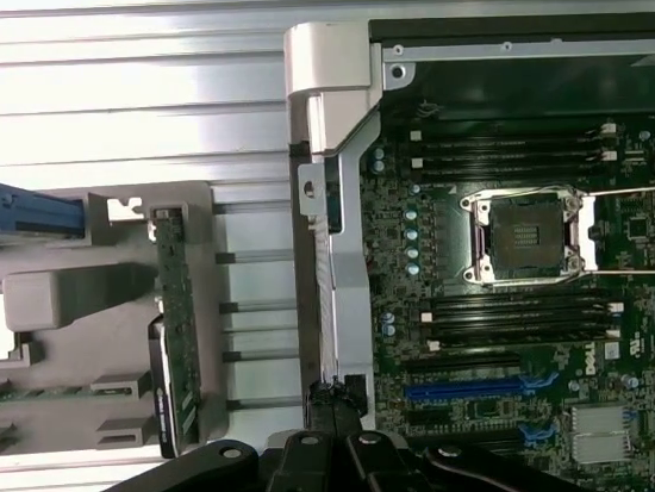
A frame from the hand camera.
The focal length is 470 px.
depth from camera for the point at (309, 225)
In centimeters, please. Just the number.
35

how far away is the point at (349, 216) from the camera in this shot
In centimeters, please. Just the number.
23

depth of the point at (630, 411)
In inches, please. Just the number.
15

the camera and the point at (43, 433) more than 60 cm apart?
no

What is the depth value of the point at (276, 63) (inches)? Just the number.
15

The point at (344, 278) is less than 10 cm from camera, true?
no

